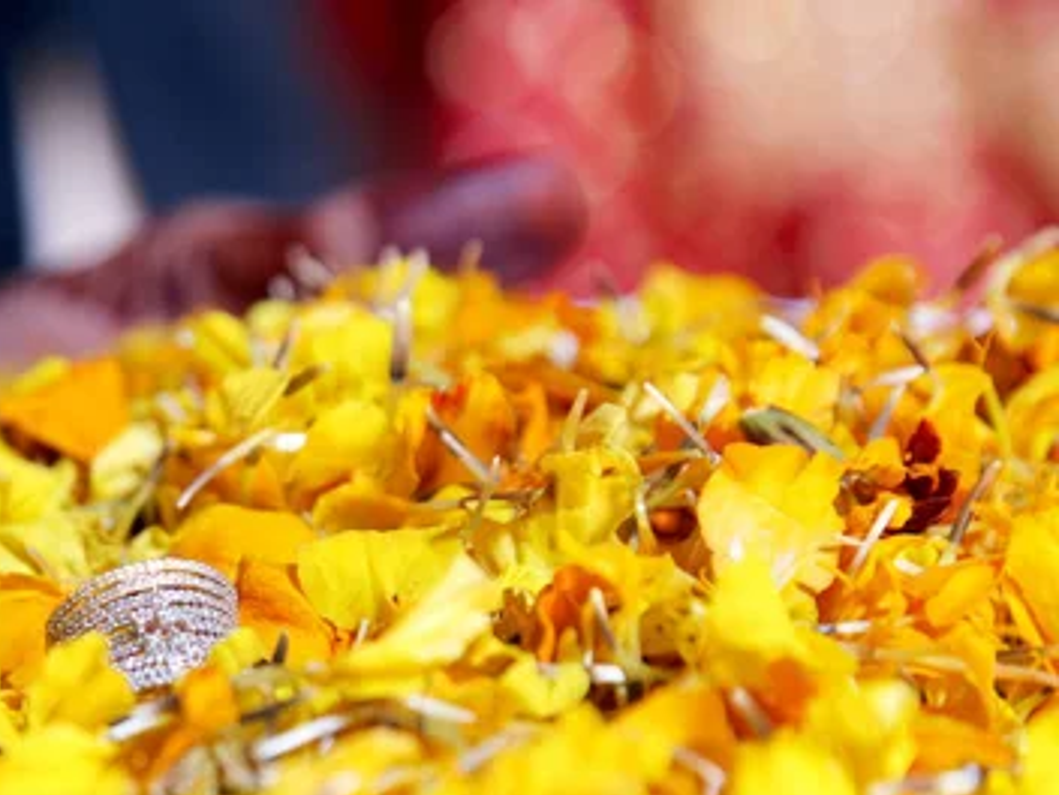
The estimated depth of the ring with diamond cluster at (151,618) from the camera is 28 cm.
